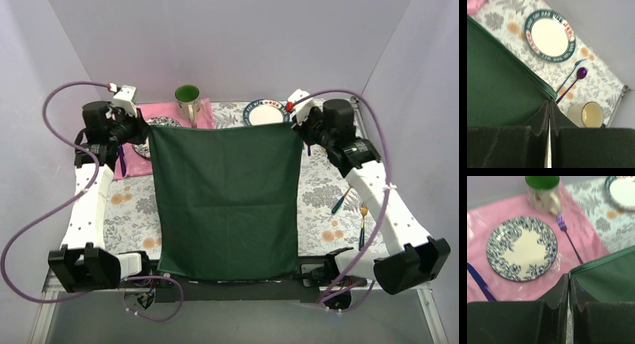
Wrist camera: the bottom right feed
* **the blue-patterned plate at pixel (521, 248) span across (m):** 0.22
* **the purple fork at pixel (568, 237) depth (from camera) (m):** 0.48
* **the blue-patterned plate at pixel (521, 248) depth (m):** 0.44
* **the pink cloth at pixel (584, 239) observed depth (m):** 0.48
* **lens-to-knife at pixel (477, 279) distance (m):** 0.40
